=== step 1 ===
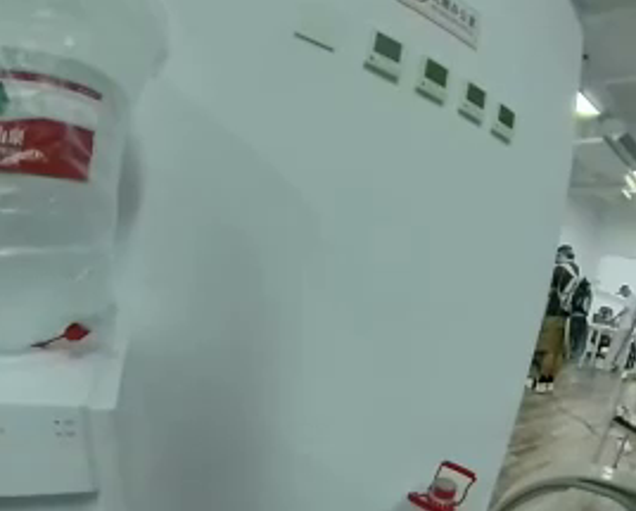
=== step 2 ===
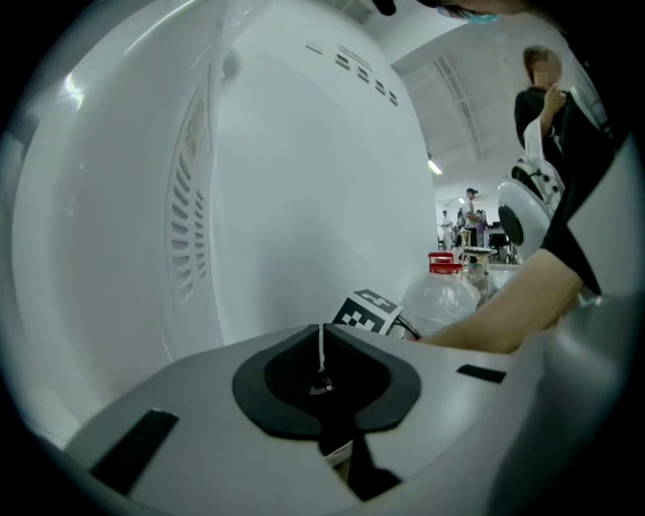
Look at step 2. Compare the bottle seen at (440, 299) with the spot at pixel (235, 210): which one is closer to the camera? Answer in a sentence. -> Of the bottle seen at (440, 299) and the spot at pixel (235, 210), the camera is closer to the spot at pixel (235, 210).
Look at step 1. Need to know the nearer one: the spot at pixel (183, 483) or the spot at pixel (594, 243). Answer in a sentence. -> For the spot at pixel (183, 483) versus the spot at pixel (594, 243), closer to the camera is the spot at pixel (183, 483).
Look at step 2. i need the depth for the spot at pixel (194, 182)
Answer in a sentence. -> Along the camera's viewing axis, the spot at pixel (194, 182) is 14.3 centimetres out.
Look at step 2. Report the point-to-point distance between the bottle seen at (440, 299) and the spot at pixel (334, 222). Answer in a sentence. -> The actual distance between the bottle seen at (440, 299) and the spot at pixel (334, 222) is close to 40.7 centimetres.
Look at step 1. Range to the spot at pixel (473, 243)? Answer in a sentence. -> By my estimate, the spot at pixel (473, 243) is 85.6 centimetres from the camera.
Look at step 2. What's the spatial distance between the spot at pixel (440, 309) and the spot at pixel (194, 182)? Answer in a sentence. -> The distance of the spot at pixel (440, 309) from the spot at pixel (194, 182) is about 63.3 centimetres.
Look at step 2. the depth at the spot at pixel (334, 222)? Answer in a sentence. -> Seen from the camera, the spot at pixel (334, 222) lies at a depth of 37.2 centimetres.
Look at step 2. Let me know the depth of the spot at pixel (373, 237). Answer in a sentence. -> The distance from the camera to the spot at pixel (373, 237) is 45.6 centimetres.
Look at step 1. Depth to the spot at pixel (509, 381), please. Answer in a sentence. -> The estimated depth of the spot at pixel (509, 381) from the camera is 97.6 centimetres.
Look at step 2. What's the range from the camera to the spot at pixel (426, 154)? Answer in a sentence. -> Relative to the camera, the spot at pixel (426, 154) sits at a depth of 78.3 centimetres.
